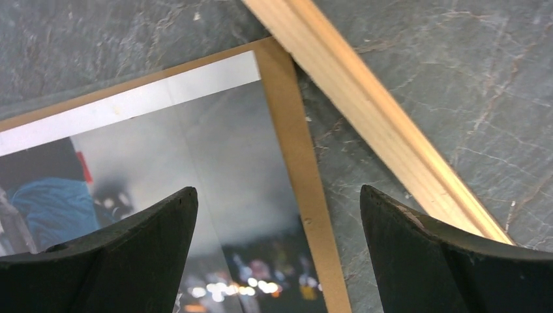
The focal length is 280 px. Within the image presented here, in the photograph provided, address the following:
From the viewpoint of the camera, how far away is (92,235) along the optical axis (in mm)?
85

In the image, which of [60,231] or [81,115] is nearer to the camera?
[81,115]

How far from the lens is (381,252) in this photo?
0.380ft

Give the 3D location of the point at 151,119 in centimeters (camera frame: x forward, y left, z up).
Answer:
(18.0, 8.3, 2.4)

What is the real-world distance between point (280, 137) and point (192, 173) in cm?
6.5

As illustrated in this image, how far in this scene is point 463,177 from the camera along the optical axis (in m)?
0.157

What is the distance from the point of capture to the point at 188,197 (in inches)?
5.21

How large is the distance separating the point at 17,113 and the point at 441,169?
284mm

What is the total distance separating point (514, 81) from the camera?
0.137 metres

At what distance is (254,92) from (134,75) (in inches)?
3.05

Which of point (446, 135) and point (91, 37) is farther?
point (91, 37)

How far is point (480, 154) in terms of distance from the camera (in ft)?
0.497

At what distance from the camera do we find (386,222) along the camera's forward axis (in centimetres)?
11.1

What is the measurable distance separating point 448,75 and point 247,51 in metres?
0.106

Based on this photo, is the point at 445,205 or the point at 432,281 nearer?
the point at 432,281

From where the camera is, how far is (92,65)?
6.98 inches

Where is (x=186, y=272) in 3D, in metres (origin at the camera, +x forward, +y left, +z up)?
(0.215, 0.072, -0.088)
